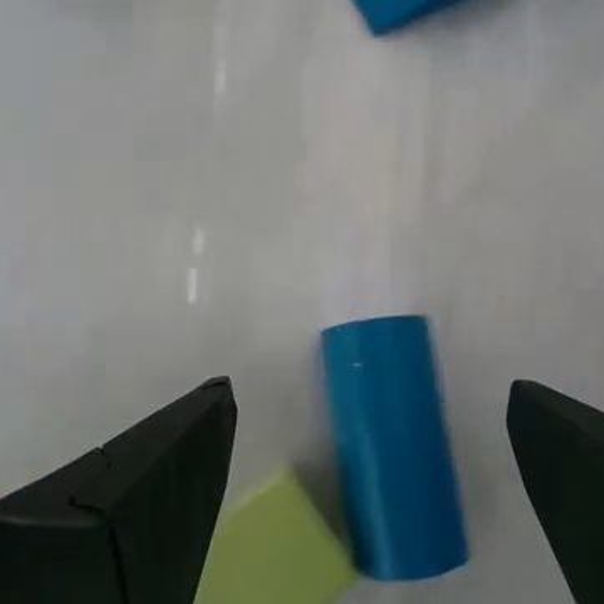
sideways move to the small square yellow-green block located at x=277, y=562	left 2.1 centimeters
